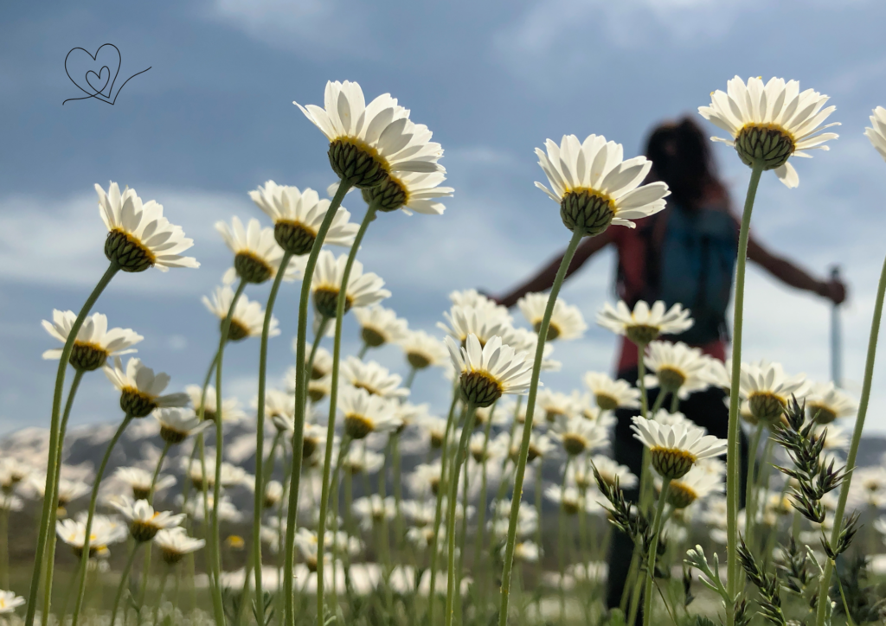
The trekking pole has a depth from the camera of 3.38 metres.
